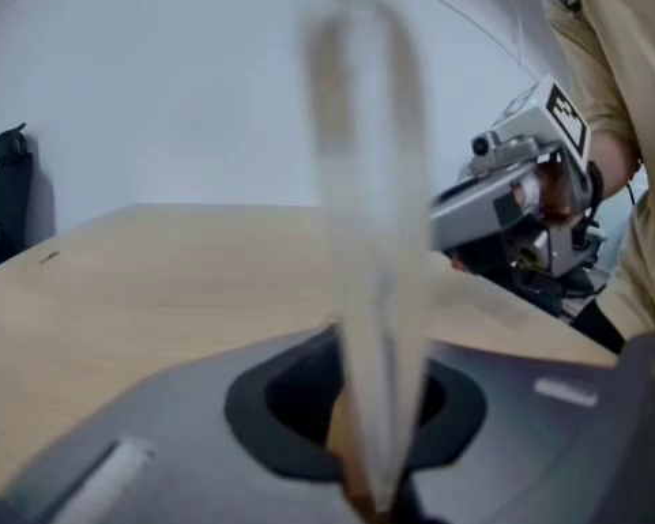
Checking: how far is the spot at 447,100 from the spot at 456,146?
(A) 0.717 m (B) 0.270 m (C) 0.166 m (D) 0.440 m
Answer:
B
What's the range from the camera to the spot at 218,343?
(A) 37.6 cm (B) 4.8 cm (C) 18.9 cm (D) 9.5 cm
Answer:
C
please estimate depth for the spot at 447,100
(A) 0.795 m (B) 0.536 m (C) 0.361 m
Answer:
A
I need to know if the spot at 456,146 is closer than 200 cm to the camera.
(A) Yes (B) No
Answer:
A
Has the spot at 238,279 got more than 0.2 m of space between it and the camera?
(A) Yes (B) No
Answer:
A
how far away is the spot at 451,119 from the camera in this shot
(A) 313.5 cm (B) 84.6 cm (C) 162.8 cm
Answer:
B
